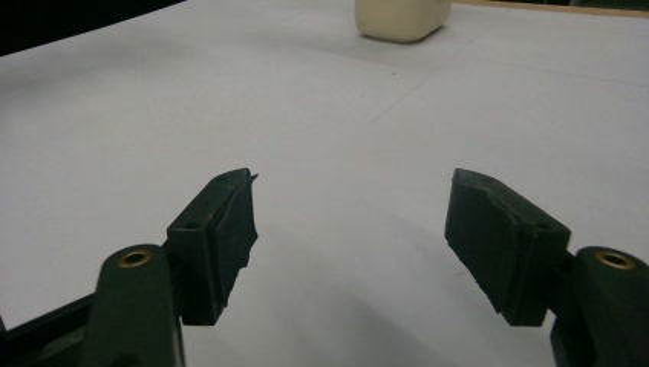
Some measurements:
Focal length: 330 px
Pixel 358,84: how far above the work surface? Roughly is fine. Its height is 0 mm.
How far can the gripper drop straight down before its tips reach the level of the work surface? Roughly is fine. The drop is 44 mm.
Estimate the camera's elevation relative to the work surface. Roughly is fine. It's 124 mm up.
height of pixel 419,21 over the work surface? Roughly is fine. Its height is 21 mm.
